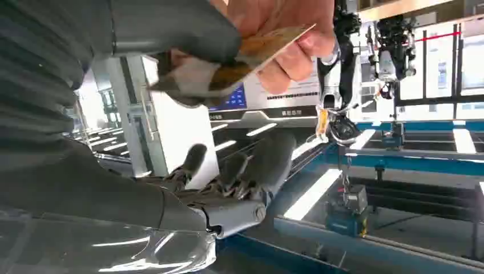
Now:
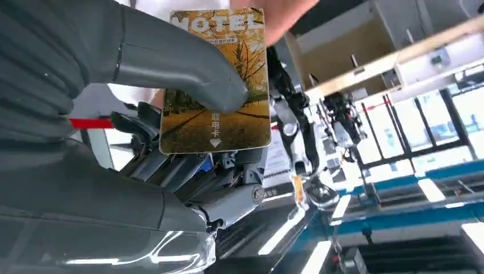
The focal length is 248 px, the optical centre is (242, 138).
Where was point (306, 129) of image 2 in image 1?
[347, 59]
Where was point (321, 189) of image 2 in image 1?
[345, 126]
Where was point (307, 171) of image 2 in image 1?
[336, 106]
